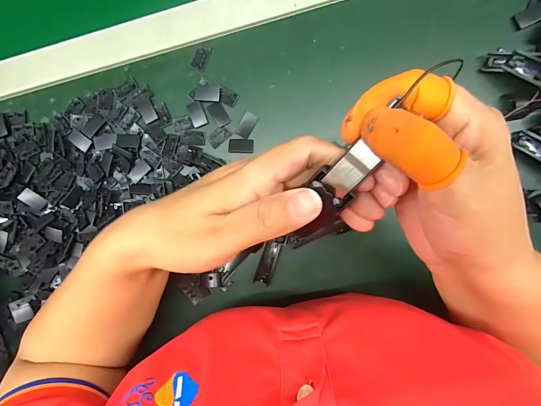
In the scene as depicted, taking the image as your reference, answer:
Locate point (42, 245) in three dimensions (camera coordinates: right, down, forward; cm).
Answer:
(-25.1, 4.6, 33.0)

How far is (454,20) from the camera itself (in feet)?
1.088

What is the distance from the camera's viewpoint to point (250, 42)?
335 mm

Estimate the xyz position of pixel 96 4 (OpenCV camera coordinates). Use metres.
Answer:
(-0.289, -0.328, 0.510)

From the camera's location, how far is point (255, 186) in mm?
171

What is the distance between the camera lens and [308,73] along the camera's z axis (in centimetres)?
33.6

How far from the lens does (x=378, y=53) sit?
0.336m

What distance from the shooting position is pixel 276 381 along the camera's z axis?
199mm

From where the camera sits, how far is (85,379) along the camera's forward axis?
242 millimetres

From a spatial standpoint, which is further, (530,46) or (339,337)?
(530,46)

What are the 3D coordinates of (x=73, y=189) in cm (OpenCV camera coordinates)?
(-21.8, -1.5, 33.5)

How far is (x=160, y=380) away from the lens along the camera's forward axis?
0.660 ft

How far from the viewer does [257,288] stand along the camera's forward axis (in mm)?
336

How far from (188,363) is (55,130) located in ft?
0.959

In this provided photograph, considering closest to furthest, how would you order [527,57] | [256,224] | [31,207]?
[256,224]
[527,57]
[31,207]

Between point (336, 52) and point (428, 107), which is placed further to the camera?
point (336, 52)

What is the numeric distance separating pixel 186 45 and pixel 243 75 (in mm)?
69

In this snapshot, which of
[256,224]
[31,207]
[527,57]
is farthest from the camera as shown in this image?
[31,207]

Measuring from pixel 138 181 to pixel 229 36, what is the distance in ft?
0.591

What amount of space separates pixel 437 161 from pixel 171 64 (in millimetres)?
293

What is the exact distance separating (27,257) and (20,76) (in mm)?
203

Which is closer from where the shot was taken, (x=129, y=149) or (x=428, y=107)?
(x=428, y=107)

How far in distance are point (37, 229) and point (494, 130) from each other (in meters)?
0.405
